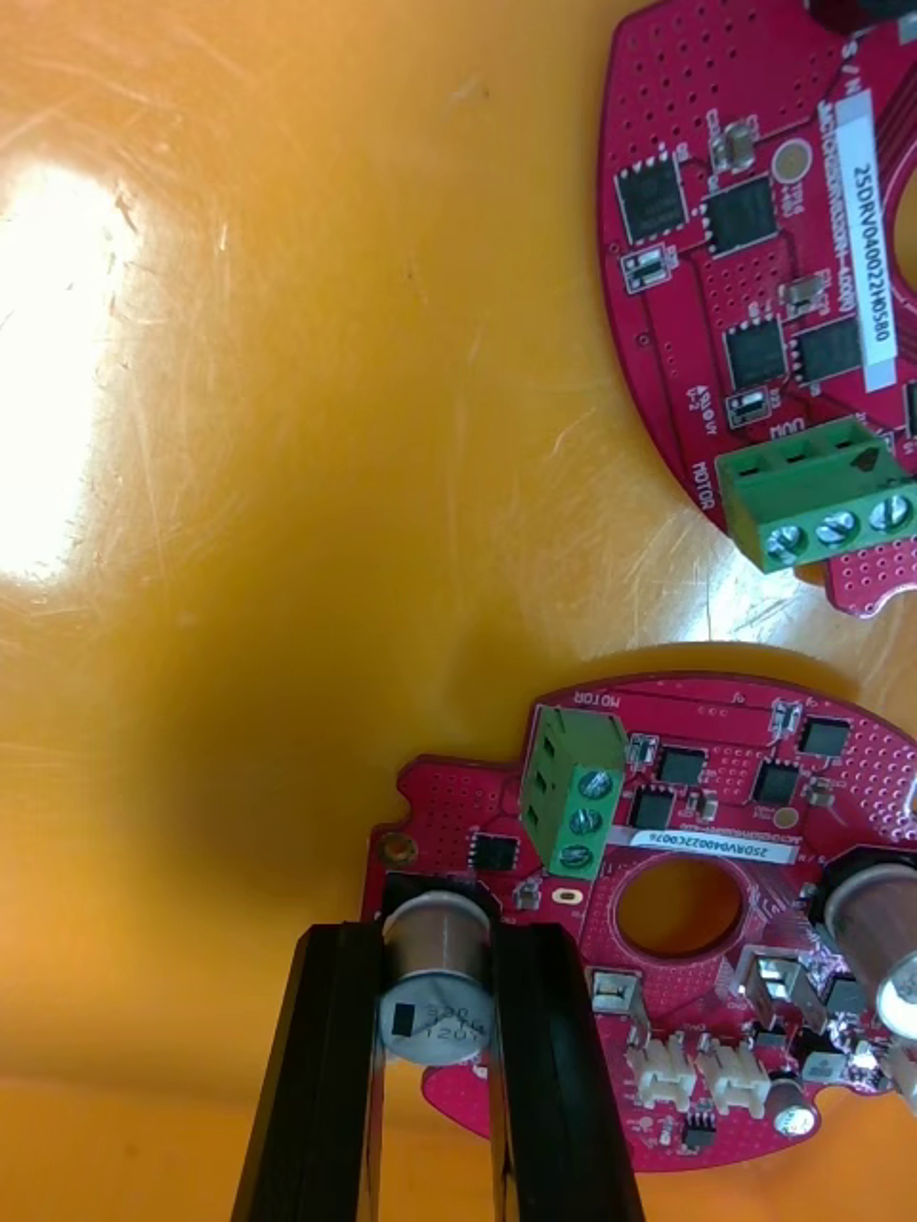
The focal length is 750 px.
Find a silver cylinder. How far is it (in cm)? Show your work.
Pixel: (438, 995)
Opposite edges: (388, 978), (486, 978)
Size in pixels = 486 - 388 = 98 px
True size: about 1.2 cm
Distance = focal length * true size / size in pixels = 750 * 1.2 / 98 = 9.2 cm
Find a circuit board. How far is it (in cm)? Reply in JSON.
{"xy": [730, 256], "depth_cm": 7.4}
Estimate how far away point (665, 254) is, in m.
0.074
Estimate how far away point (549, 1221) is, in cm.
6.3
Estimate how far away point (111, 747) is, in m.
0.097
